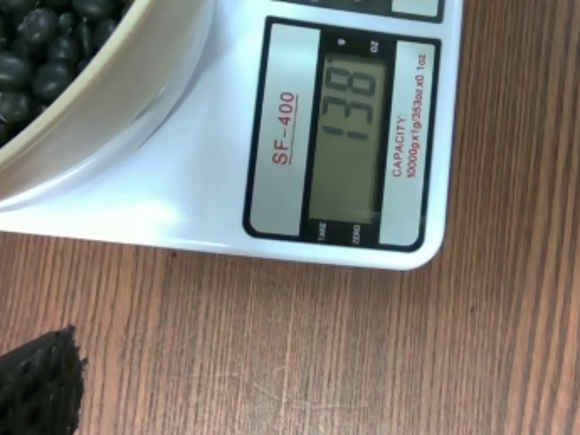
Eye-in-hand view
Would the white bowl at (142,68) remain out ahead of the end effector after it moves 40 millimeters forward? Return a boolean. False
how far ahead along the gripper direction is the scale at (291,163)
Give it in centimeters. 8.0
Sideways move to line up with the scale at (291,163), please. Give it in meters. left 0.017
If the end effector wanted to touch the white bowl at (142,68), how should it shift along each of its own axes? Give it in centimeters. left 3.7 / up 4.5 / forward 2.8
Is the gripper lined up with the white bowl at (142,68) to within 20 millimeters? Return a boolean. False
